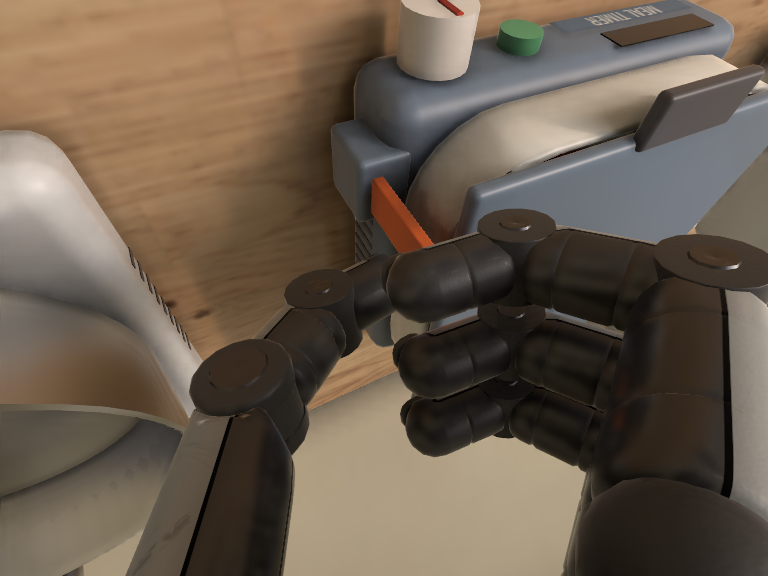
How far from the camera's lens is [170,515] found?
0.065 meters

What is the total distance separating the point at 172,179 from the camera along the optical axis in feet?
0.593

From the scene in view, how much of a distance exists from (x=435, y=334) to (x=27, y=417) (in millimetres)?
197

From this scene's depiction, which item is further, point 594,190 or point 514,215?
point 594,190

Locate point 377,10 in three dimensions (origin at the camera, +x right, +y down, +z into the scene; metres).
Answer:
(-0.003, -0.110, 0.167)

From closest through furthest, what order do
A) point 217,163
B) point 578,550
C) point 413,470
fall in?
1. point 578,550
2. point 217,163
3. point 413,470

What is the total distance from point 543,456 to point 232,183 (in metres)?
0.403

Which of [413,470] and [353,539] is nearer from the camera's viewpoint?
[353,539]

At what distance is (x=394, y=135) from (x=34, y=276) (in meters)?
0.133

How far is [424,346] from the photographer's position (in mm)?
96

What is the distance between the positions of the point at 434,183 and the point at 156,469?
0.203m

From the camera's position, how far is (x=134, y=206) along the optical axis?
0.182 m

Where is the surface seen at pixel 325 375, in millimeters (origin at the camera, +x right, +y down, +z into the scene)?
(-15, 22, 106)

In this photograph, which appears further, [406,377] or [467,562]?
[467,562]

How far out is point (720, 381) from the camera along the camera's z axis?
0.049 metres

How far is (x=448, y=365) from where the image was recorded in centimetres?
9.4

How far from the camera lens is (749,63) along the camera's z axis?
1.082 ft

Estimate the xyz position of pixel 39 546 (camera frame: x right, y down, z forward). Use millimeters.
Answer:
(-179, 134, 219)

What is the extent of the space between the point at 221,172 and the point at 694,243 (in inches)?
6.98

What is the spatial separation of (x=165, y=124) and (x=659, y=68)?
0.683ft

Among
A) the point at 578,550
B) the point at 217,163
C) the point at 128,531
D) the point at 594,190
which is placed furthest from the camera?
the point at 128,531

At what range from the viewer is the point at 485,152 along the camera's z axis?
0.151m

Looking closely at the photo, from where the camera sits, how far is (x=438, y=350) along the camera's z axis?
94 mm
